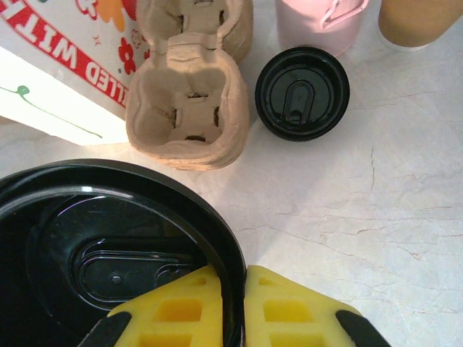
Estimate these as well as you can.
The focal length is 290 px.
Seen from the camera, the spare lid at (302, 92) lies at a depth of 29.0cm.
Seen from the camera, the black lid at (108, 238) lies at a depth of 10.5cm.
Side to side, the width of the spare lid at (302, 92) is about 8.9cm.
